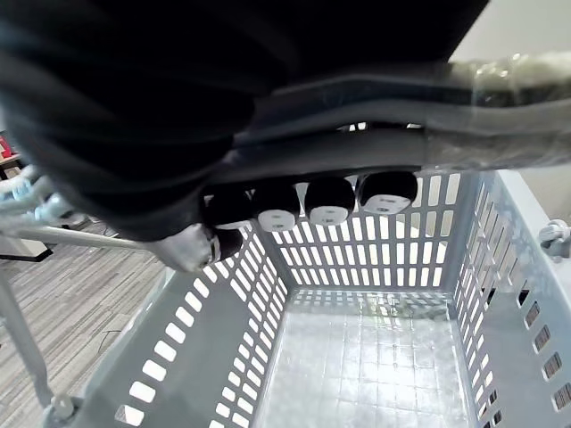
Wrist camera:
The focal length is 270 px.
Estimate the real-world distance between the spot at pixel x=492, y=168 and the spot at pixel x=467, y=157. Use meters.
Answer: Approximately 0.013 m.
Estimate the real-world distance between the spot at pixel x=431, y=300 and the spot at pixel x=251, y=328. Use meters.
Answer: Approximately 0.216 m.
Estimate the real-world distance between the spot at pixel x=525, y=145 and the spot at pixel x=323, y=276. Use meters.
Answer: Approximately 0.310 m.
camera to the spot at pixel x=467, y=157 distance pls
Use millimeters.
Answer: It's roughly 72 mm from the lens.
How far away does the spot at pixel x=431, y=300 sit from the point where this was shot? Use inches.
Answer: 12.8 in.
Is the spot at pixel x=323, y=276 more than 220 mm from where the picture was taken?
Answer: yes
